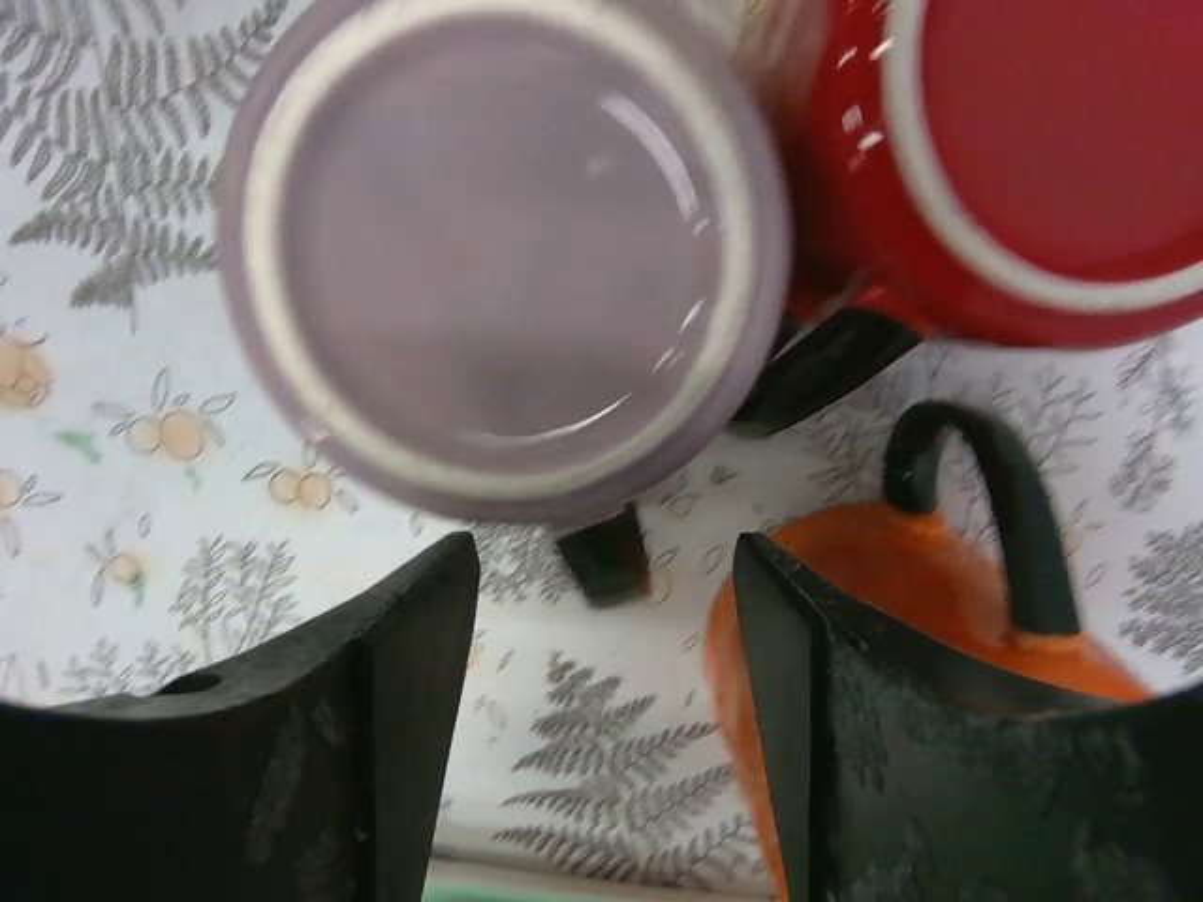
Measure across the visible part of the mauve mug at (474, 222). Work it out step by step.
Real size: about 7.9 cm
Edges: (243, 105), (759, 367)
Size in the image = sqrt((759 - 243)^2 + (367 - 105)^2) = 579 px
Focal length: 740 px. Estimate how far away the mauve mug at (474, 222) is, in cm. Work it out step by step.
Depth = focal length * real size / size in the image = 740 * 7.9 / 579 = 10.1 cm
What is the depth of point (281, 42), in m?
0.097
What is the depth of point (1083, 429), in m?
0.199
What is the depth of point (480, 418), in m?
0.108
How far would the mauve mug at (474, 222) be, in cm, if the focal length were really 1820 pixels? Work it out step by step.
Depth = focal length * real size / size in the image = 1820 * 7.9 / 579 = 24.8 cm
